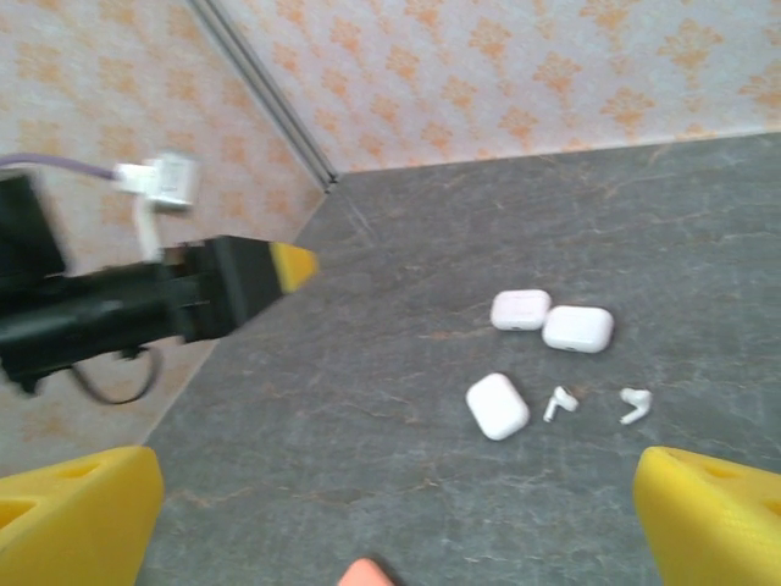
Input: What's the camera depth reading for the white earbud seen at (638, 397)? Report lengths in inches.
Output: About 14.8 inches
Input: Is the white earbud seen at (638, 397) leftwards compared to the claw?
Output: No
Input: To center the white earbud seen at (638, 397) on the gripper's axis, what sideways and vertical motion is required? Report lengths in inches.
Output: Right 7.6 inches, then down 6.6 inches
